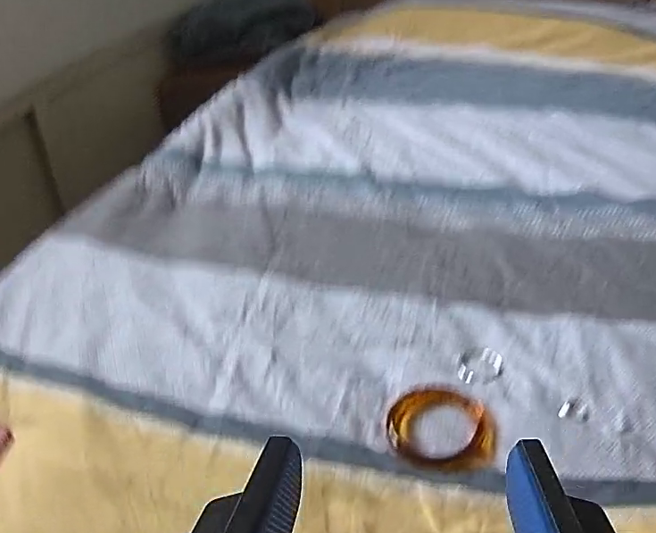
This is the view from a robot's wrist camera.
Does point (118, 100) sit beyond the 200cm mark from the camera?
No.
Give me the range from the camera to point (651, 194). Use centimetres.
66.4cm.
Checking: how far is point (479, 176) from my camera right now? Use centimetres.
74.1cm.
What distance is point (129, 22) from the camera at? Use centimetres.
156.9cm.
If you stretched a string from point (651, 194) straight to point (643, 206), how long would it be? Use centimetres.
4.6cm.
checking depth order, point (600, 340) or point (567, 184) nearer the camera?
Point (600, 340).
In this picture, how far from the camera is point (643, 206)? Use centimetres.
63.8cm.
